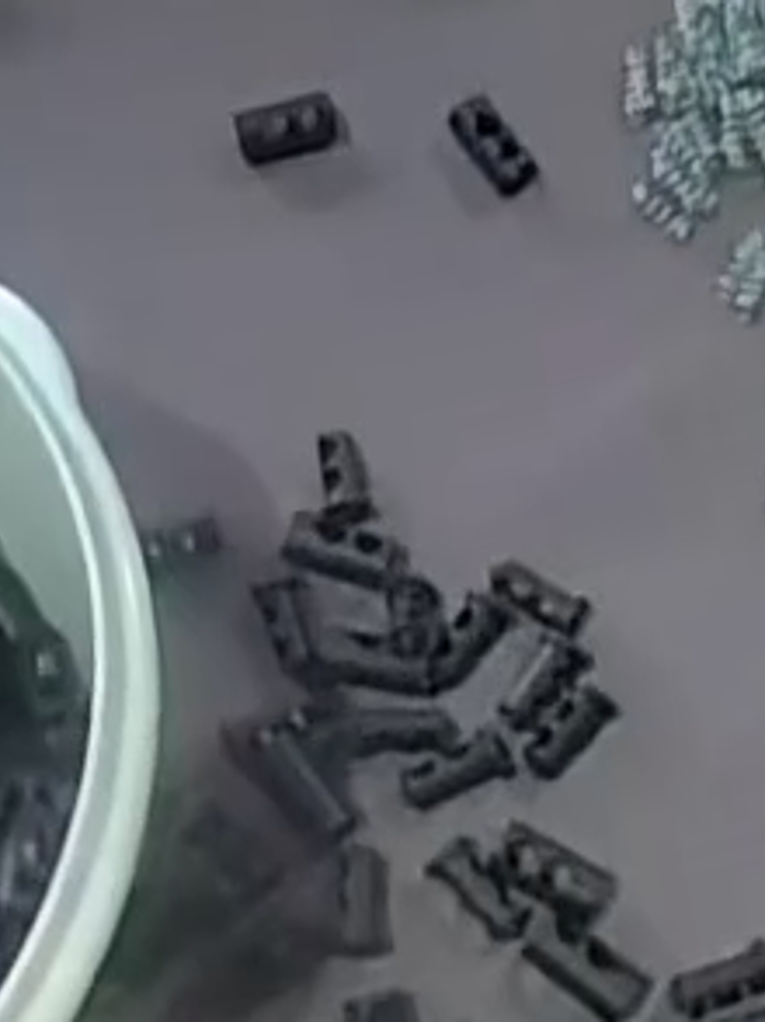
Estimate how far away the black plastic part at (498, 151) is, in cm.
36.0
